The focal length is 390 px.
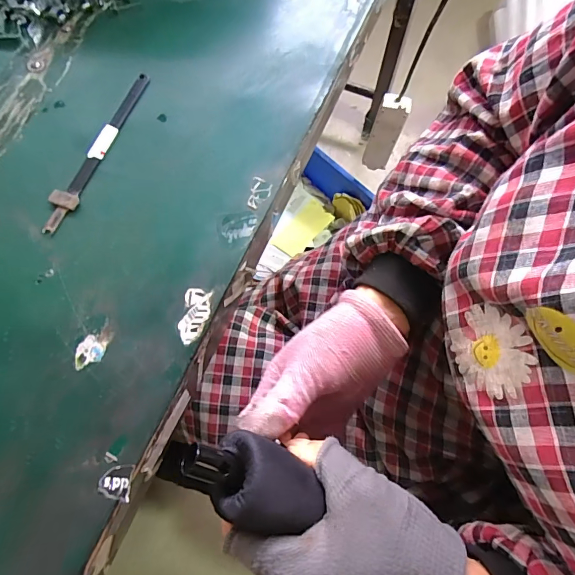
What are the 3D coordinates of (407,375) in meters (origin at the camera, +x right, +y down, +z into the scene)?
(0.099, 0.073, 0.321)

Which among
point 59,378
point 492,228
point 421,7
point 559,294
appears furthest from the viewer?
point 421,7

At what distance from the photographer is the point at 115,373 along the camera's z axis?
284mm

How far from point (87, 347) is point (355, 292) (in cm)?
20.2

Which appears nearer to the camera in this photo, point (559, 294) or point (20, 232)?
point (559, 294)

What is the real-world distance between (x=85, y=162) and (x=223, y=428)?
27.6 cm

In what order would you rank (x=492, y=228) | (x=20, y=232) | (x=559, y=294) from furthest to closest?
(x=20, y=232), (x=492, y=228), (x=559, y=294)

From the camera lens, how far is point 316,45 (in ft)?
1.28

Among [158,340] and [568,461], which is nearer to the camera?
[568,461]

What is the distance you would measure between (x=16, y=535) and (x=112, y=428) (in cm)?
8.2

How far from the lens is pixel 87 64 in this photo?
1.237 ft

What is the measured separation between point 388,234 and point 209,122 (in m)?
0.20

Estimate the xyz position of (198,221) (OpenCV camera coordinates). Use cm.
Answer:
(-7.4, -5.5, 32.6)

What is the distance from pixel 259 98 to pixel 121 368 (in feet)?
0.89

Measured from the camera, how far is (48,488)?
0.26 m

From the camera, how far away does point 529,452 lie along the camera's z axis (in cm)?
18.7

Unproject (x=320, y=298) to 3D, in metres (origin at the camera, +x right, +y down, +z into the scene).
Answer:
(0.036, 0.012, 0.424)

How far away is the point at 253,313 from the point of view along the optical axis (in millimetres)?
437

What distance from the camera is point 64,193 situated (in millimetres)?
329

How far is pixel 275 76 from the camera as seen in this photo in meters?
0.38

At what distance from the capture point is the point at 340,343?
0.26 meters

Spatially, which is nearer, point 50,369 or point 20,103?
point 50,369

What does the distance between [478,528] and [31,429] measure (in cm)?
30.7
